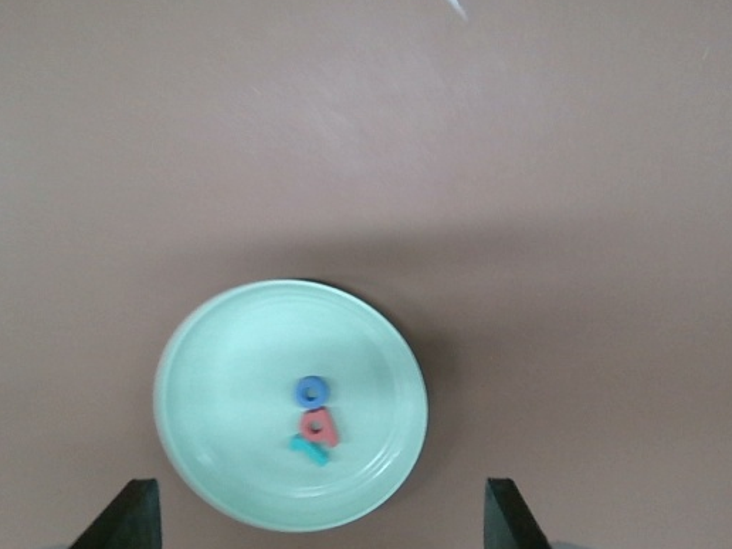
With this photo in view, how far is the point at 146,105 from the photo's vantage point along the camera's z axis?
0.39m

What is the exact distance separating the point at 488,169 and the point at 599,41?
0.11 meters

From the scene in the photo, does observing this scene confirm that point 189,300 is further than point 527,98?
Yes

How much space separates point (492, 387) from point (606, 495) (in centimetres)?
13.0

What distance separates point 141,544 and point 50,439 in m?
0.37

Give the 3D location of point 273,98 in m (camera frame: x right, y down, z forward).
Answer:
(-0.065, -0.123, 0.384)

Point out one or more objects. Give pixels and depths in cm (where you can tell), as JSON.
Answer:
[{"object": "blue ring", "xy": [309, 392]}, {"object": "salmon-pink looped letter", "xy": [315, 429], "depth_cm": 42.5}, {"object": "green plate", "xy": [240, 392], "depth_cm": 42.2}]

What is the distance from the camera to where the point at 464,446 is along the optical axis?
0.43 meters

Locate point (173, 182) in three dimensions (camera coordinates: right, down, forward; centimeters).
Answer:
(-14.0, -6.7, 39.8)

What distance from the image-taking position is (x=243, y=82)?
1.256 feet

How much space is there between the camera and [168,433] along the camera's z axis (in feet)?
1.34

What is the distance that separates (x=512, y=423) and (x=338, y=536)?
17.2 centimetres

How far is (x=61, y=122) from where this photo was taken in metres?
0.39

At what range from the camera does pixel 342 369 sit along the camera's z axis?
416 millimetres

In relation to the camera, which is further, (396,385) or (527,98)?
(396,385)

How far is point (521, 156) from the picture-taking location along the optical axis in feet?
1.27

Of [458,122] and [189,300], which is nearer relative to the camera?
[458,122]

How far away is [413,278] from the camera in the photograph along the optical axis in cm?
40.5
